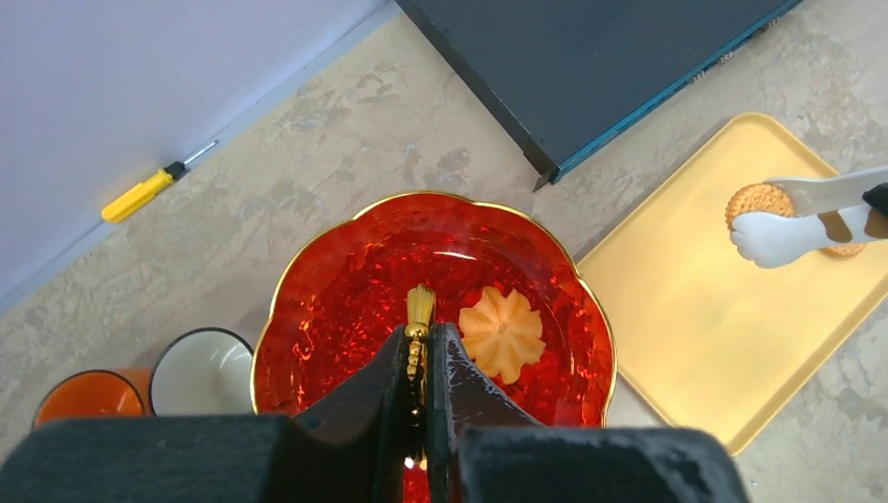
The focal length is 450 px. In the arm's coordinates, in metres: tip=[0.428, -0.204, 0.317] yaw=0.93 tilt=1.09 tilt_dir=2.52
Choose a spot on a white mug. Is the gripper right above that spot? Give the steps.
White mug: pixel (198, 385)
Going straight down, the gripper lands at: (453, 360)
Gap right in the image ~ -0.222 m
Gap up in the image ~ -0.023 m
Image right, in the arm's axes = (cos(yaw), sin(yaw)) = (cos(0.93), sin(0.93)) = (0.598, 0.802)
Image up, in the arm's axes = (-sin(yaw), cos(yaw)) = (-0.802, 0.598)
Move = gap right * image right + gap up * image up = -0.222 * (0.598, 0.802) + (-0.023) * (-0.802, 0.598) = (-0.114, -0.192) m
Target = tip + move = (0.428, -0.204) + (-0.114, -0.192) = (0.314, -0.396) m
Length of the move = sqrt((-0.114)**2 + (-0.192)**2) = 0.223 m
Lined up (within 0.02 m)? 0.223 >= 0.02, so no
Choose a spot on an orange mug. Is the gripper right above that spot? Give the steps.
Orange mug: pixel (96, 393)
Going straight down, the gripper lands at: (453, 360)
Gap right in the image ~ -0.298 m
Gap up in the image ~ -0.030 m
Image right, in the arm's axes = (cos(yaw), sin(yaw)) = (cos(0.93), sin(0.93)) = (0.598, 0.802)
Image up, in the arm's axes = (-sin(yaw), cos(yaw)) = (-0.802, 0.598)
Move = gap right * image right + gap up * image up = -0.298 * (0.598, 0.802) + (-0.030) * (-0.802, 0.598) = (-0.154, -0.257) m
Target = tip + move = (0.428, -0.204) + (-0.154, -0.257) = (0.274, -0.461) m
Length of the move = sqrt((-0.154)**2 + (-0.257)**2) = 0.300 m
Lined up (within 0.02 m)? 0.300 >= 0.02, so no
